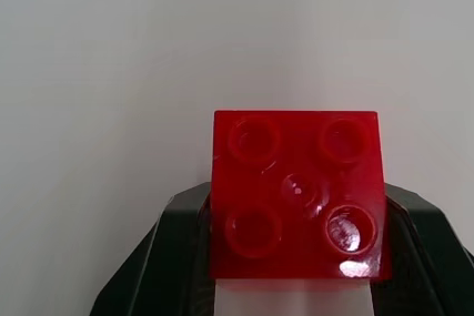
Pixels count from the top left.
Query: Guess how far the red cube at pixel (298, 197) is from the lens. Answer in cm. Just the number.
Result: 7.8
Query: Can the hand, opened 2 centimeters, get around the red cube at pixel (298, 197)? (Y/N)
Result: N
